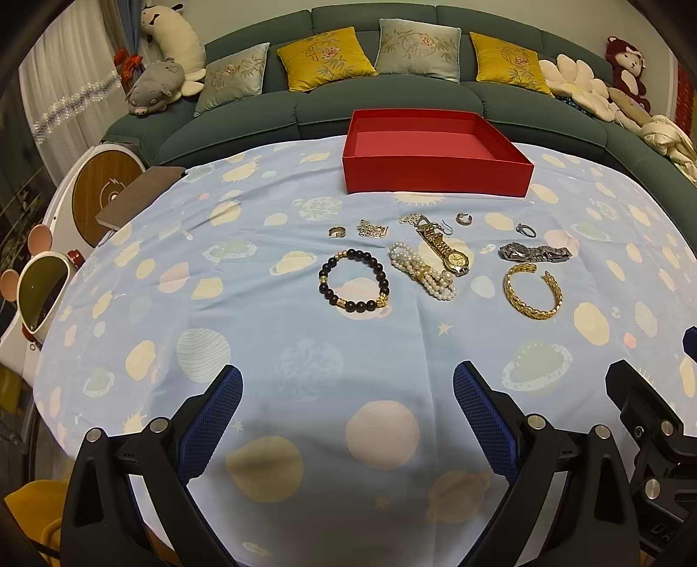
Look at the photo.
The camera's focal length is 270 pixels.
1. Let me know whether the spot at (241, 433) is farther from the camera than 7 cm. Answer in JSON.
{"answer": true}
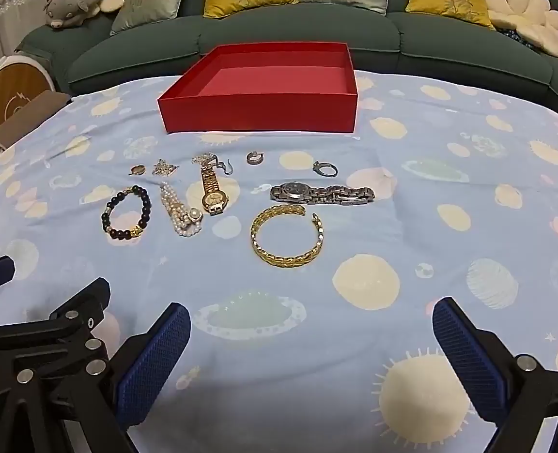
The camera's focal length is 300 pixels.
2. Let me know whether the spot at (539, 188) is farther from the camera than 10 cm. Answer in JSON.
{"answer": true}
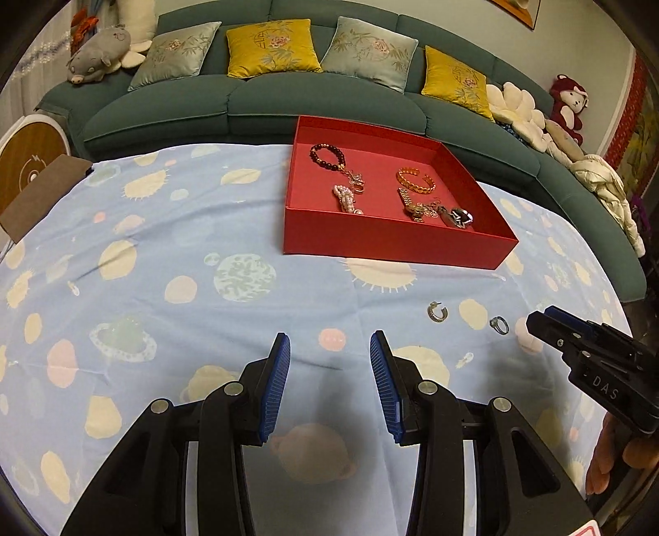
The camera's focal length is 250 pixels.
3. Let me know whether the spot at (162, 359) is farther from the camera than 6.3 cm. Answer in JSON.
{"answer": true}
